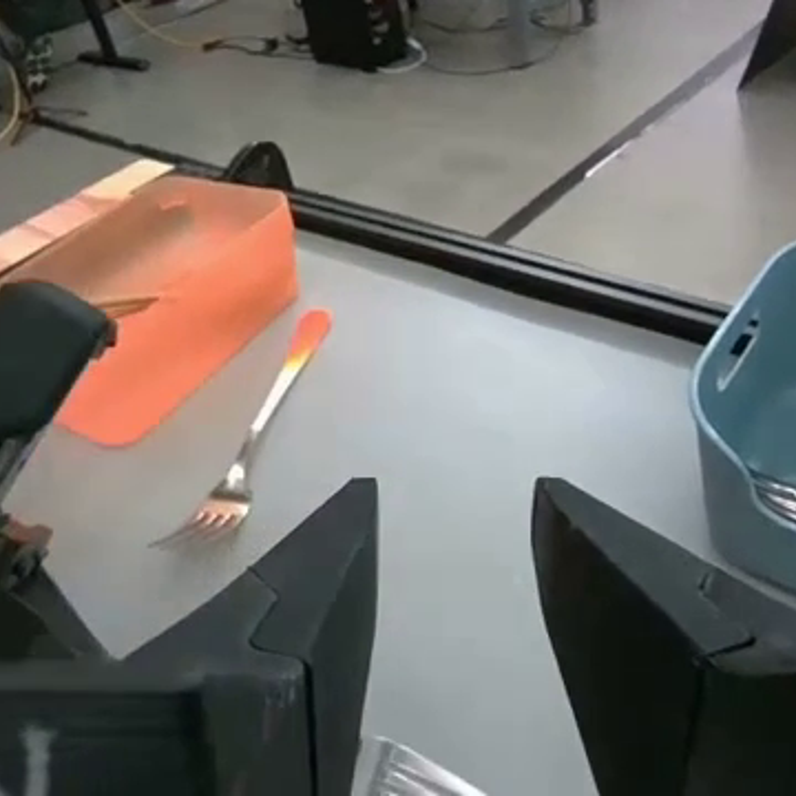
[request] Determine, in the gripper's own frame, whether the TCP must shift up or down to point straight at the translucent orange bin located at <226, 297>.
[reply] Down
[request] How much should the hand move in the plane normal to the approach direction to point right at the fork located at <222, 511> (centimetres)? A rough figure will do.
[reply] Left 10cm / down 12cm
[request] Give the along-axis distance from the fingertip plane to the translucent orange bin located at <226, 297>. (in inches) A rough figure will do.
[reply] 13in
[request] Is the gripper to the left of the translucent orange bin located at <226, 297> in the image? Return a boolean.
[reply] False
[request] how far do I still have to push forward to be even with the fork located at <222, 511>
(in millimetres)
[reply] 210mm
